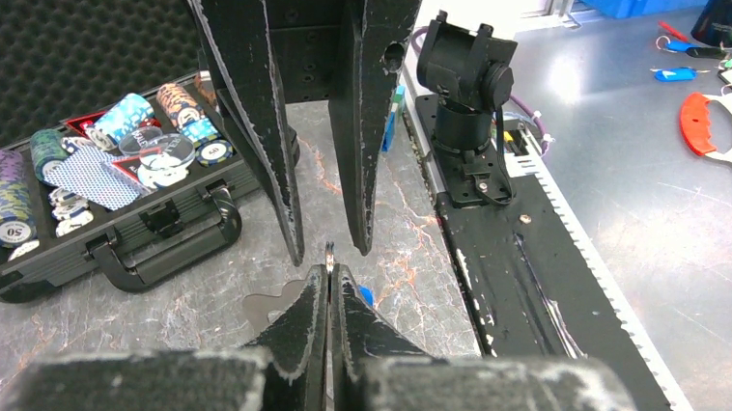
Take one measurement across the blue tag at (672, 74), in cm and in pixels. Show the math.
True span ≈ 5.1 cm
Edge pixels: (655, 76), (696, 73)
Span in the image = √((696 - 655)² + (76 - 73)²) = 41 px
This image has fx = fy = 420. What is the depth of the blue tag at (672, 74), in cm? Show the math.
Depth = focal length × true span / span in the image = 420 × 5.1 / 41 = 52.2 cm
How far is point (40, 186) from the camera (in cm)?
44.9
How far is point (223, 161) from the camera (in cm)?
43.5
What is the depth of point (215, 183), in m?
0.424
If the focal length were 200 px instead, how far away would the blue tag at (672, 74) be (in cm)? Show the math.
Depth = focal length × true span / span in the image = 200 × 5.1 / 41 = 24.9 cm
